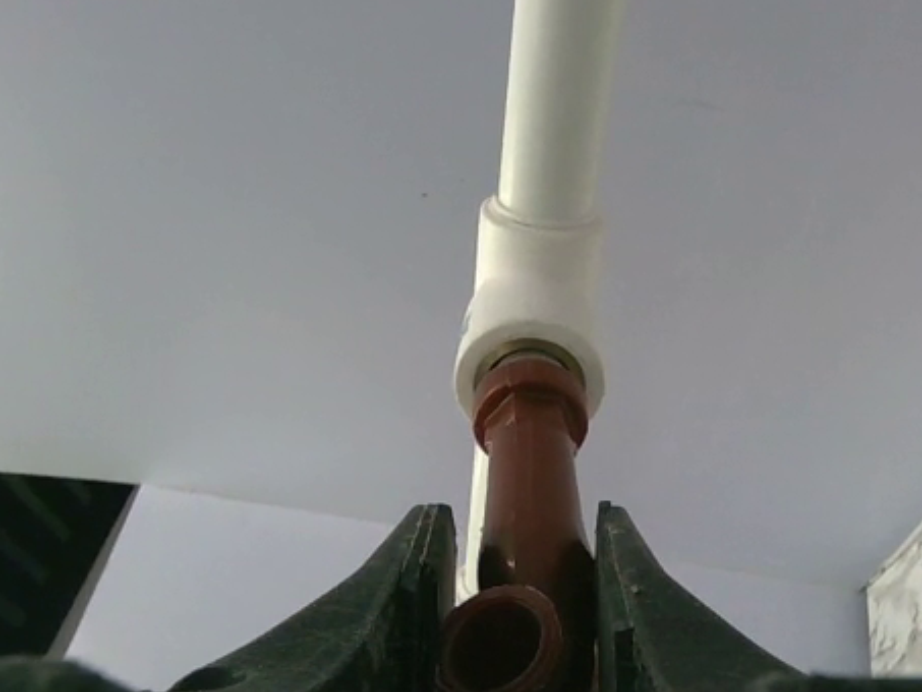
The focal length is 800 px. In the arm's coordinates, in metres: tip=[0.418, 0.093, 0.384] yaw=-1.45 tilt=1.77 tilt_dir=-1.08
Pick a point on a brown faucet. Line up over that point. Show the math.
Brown faucet: pixel (526, 446)
Spot straight below the gripper: (524, 529)
Offset right in the picture ≈ 0.018 m
Offset up in the picture ≈ 0.006 m
Picture right, in the arm's axes = (cos(yaw), sin(yaw)) = (cos(-1.45), sin(-1.45)) = (0.121, -0.993)
Picture up, in the arm's axes = (-sin(yaw), cos(yaw)) = (0.993, 0.121)
Move = offset right × picture right + offset up × picture up = 0.018 × (0.121, -0.993) + 0.006 × (0.993, 0.121) = (0.008, -0.017) m
Goal = tip + move = (0.418, 0.093) + (0.008, -0.017) = (0.426, 0.076) m
Length of the move = √(0.008² + (-0.017)²) = 0.019 m
Lined up before moving (within 0.02 m)? 0.019 < 0.02, so yes
